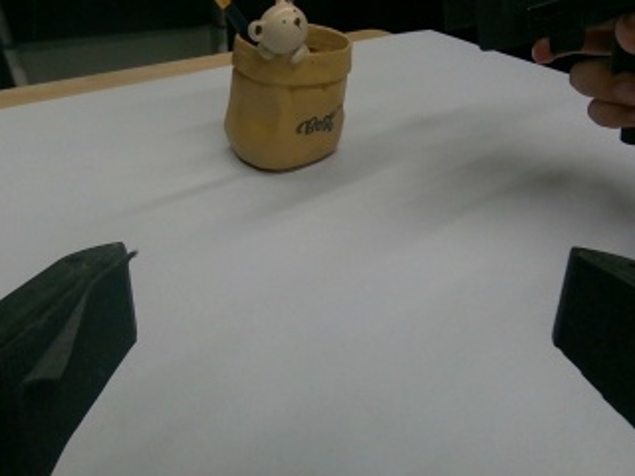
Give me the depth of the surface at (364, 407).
0.167 metres
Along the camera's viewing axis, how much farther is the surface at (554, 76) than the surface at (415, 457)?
0.369 metres
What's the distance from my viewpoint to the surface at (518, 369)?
0.188 metres
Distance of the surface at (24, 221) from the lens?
0.231 metres
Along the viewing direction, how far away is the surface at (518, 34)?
0.257 metres
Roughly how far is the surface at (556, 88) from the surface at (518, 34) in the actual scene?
0.279 metres
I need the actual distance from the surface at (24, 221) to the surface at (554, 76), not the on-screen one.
0.565 metres
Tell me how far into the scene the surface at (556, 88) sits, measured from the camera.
0.488 metres
